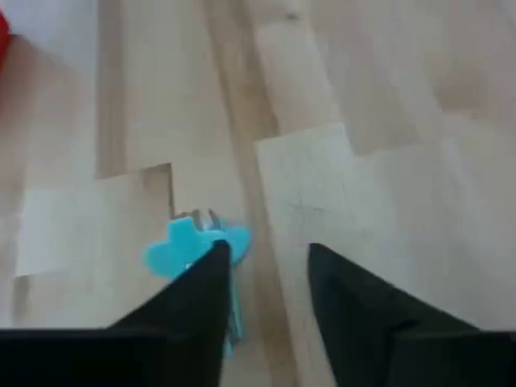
Q: whats the distance gripper tips -> the light-blue stapler remover at <187, 248>
Round it.
A: Around 4 cm, I'd say.
